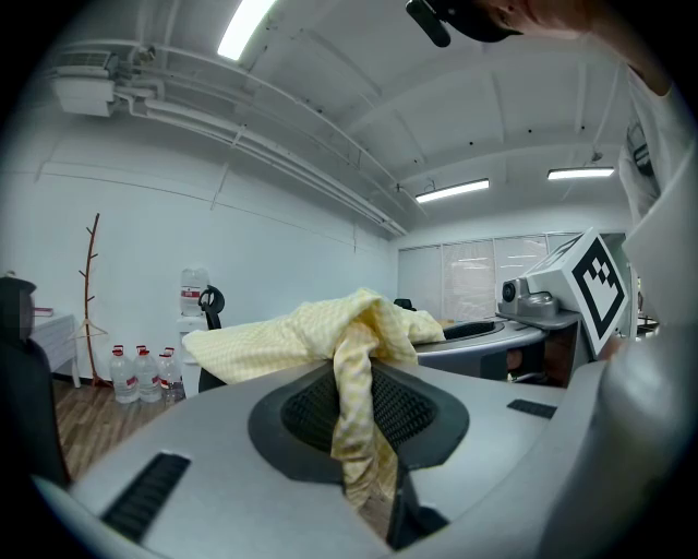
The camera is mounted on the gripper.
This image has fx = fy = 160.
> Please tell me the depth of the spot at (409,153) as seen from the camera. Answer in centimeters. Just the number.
250.9
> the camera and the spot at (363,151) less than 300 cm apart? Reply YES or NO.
YES
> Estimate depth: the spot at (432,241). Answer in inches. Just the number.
134.8
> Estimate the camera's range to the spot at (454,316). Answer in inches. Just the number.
116.5
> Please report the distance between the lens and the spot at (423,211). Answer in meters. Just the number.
3.047
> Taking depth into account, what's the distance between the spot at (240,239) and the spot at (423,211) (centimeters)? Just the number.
322.6
